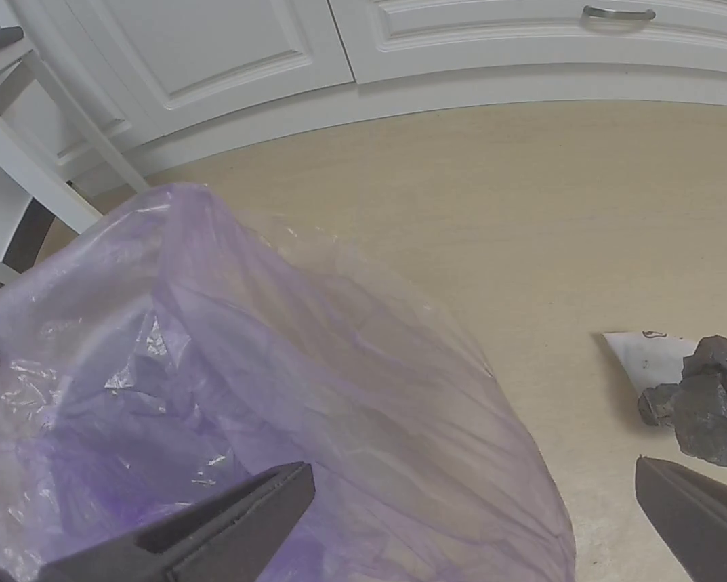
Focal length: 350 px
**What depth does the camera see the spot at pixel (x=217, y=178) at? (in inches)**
26.1 inches.

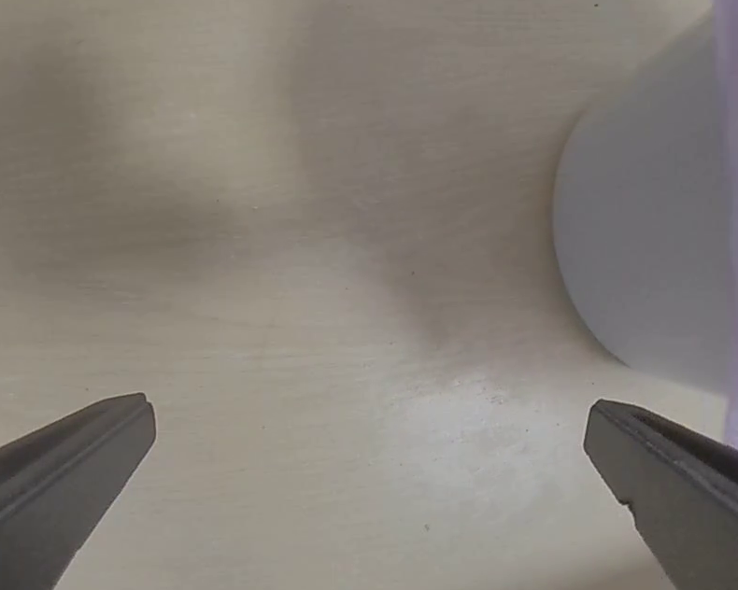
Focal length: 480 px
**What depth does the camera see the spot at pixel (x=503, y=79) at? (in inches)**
10.0 inches.

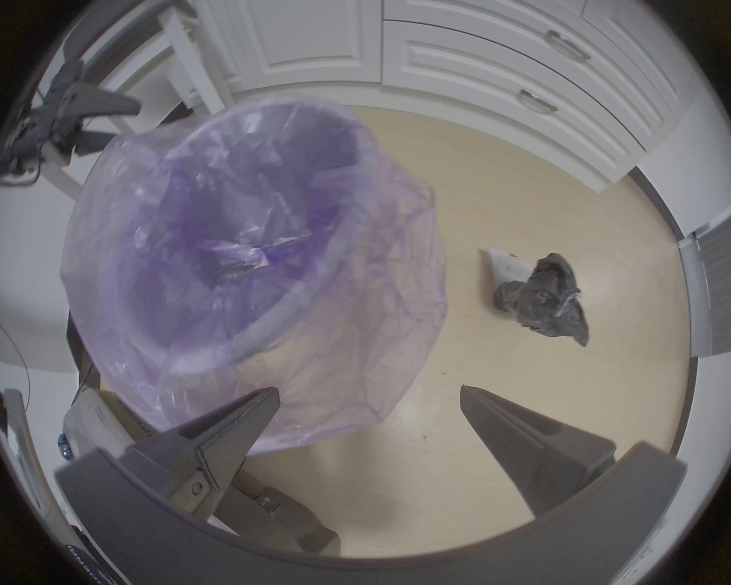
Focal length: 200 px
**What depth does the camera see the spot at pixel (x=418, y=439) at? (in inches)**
10.5 inches.

